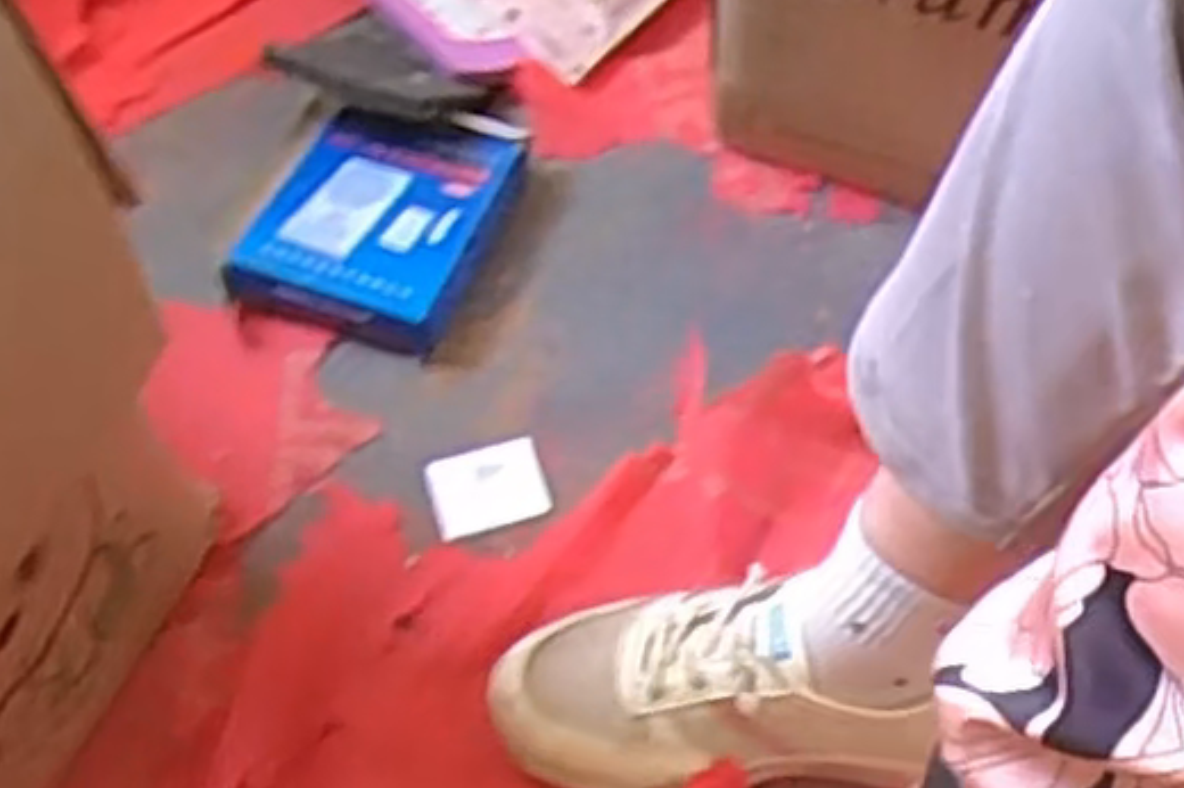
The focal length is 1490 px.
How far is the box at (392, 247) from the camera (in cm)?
82.3
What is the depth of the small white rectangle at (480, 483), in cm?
75.5
